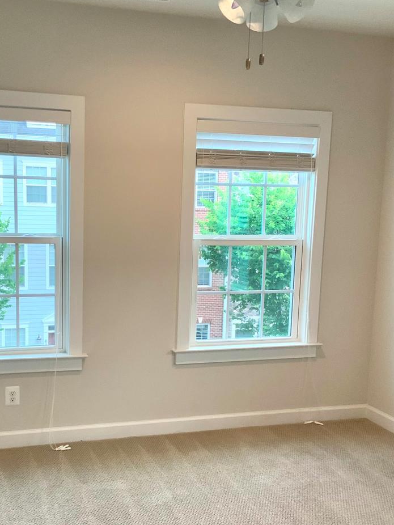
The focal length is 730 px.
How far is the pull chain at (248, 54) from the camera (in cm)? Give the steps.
Endpoints: (248, 20), (248, 70)
Real size: about 18.3 cm
Size in pixels = 70 - 20 = 50 px
Depth = focal length * real size / size in pixels = 730 * 18.3 / 50 = 267.2 cm
